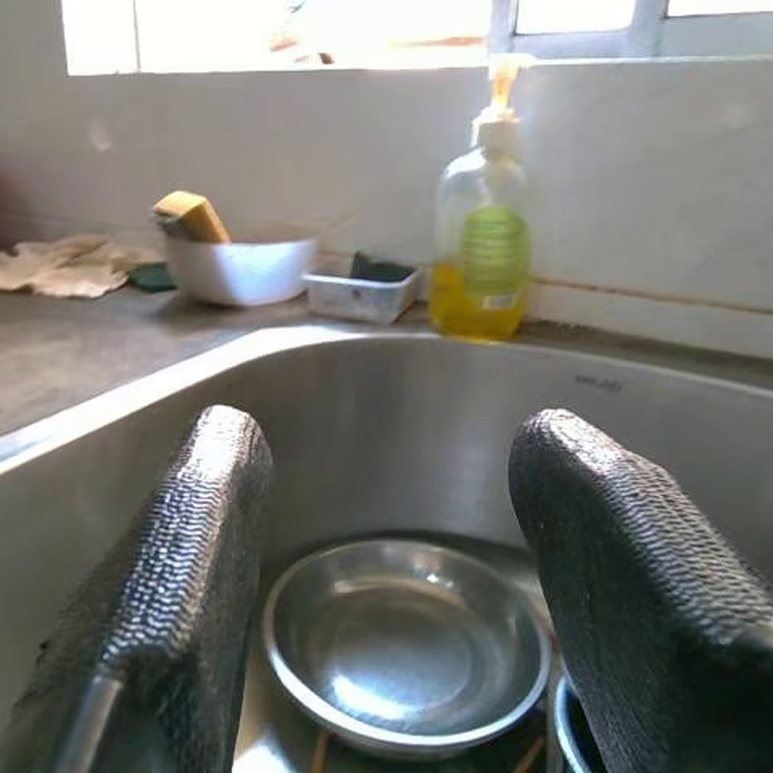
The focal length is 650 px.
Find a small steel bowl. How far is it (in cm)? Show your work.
Pixel: (401, 643)
Edge pixels: (266, 648), (548, 648)
Apparent size = 548 − 266 = 282 px
True size ≈ 17.7 cm
Depth = focal length × true size / apparent size = 650 × 17.7 / 282 = 40.8 cm
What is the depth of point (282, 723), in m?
0.396
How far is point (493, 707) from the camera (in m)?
0.384
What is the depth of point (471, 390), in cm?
48.2
